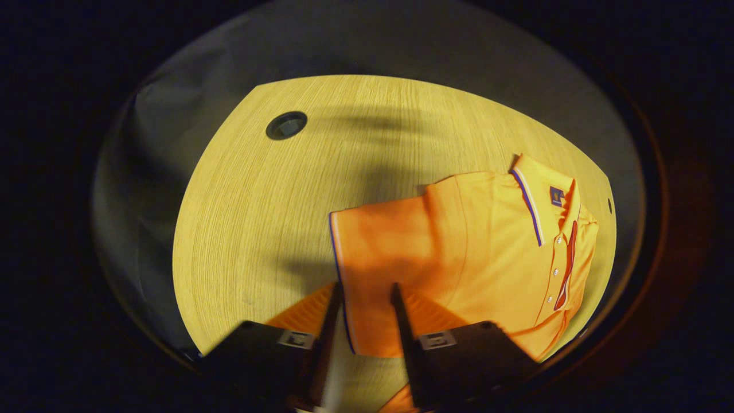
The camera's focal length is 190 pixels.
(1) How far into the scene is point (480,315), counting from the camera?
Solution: 12.9 cm.
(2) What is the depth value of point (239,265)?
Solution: 14.9 cm.
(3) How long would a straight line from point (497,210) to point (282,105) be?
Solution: 32.6 cm.
